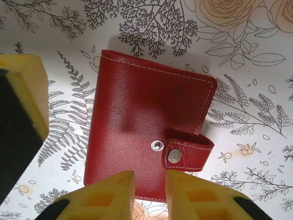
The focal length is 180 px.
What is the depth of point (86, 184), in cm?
13.7
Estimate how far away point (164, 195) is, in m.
0.14
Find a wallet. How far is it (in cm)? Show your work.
Position in the image: (146, 115)
Opposite edges: (91, 120), (204, 136)
Span in the image = sqrt((204 - 91)**2 + (136 - 120)**2) = 114 px
Physical span ~ 7.8 cm
Distance from the camera = focal length * physical span / span in the image = 180 * 7.8 / 114 = 12.3 cm
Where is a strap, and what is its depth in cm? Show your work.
Position in the image: (194, 150)
Opposite edges: (163, 152), (210, 152)
Span in the image = 210 - 163 = 47 px
Physical span ~ 3.3 cm
Distance from the camera = focal length * physical span / span in the image = 180 * 3.3 / 47 = 12.6 cm
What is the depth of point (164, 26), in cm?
11.1
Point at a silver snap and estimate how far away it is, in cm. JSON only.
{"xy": [174, 156], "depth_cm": 11.4}
